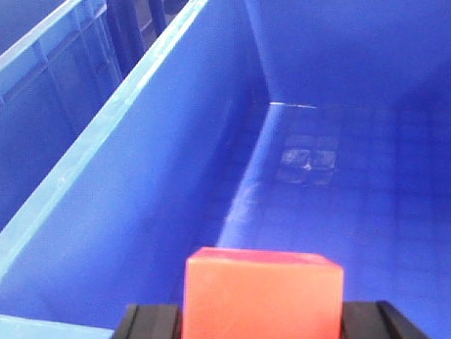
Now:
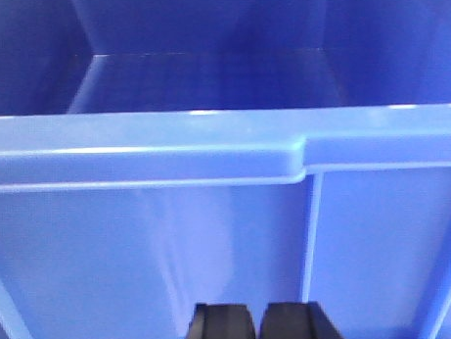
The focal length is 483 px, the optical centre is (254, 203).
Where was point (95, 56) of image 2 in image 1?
[272, 103]
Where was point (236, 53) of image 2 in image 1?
[415, 112]
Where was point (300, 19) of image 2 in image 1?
out of view
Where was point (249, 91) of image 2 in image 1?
[427, 164]
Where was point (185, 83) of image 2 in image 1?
[358, 146]
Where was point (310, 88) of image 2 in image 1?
out of view
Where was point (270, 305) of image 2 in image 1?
on the gripper
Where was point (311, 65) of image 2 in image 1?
out of view
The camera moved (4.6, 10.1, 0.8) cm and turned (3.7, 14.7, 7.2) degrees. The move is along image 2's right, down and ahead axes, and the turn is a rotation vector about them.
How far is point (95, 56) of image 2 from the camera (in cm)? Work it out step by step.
In image 1: (272, 103)
Lens distortion: small
Corrected for the turn = (272, 103) rotated by (-3.7, -14.7, -7.2) degrees = (136, 139)
Disparity in y = 139 - 56 = 83 px
Pixels from centre = 139 - 203 = -64 px
Depth = (focal length * move down - pixels from centre * move ahead) / disparity = (483 * 10.1 - (-64) * 0.8) / 83 = (4878.3 - (-51.2)) / 83 = 4929.5 / 83 = 59.4 cm
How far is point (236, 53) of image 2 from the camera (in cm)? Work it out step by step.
In image 1: (415, 112)
Lens distortion: small
Corrected for the turn = (415, 112) rotated by (-3.7, -14.7, -7.2) degrees = (275, 137)
Disparity in y = 137 - 53 = 84 px
Pixels from centre = 137 - 203 = -66 px
Depth = (focal length * move down - pixels from centre * move ahead) / disparity = (483 * 10.1 - (-66) * 0.8) / 84 = (4878.3 - (-52.8)) / 84 = 4931.1 / 84 = 58.7 cm
